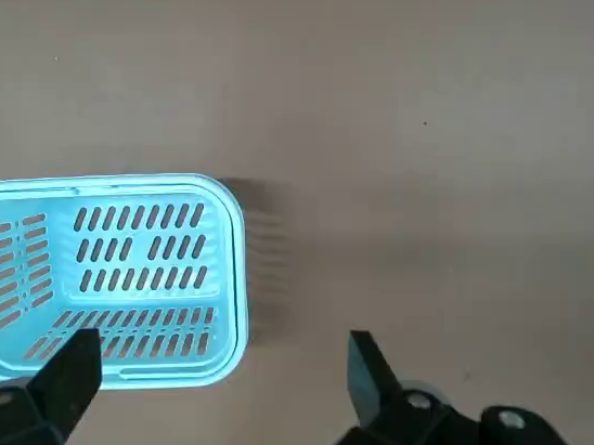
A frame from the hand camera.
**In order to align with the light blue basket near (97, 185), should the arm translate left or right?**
Left

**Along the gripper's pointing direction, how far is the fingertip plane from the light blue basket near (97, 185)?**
About 286 mm

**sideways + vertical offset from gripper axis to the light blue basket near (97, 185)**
155 mm left and 30 mm up

